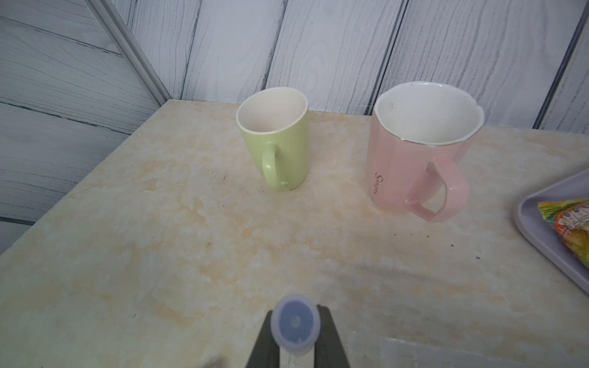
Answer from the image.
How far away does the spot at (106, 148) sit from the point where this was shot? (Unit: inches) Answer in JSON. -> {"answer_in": 17.5}
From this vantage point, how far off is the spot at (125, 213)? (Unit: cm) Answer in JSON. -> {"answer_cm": 31.7}
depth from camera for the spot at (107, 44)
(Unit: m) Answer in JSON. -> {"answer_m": 0.403}
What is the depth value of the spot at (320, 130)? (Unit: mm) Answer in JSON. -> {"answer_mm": 349}
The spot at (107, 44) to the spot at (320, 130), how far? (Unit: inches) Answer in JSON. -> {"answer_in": 17.6}
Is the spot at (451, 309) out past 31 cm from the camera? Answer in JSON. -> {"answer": false}
